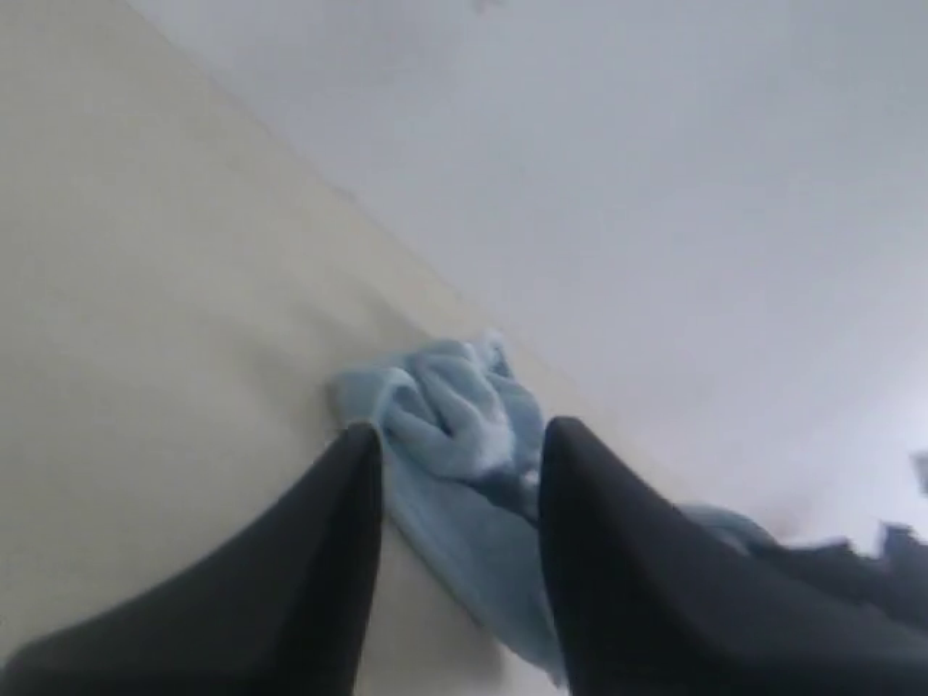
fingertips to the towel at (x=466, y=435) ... 42cm
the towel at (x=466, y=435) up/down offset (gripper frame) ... 20cm down
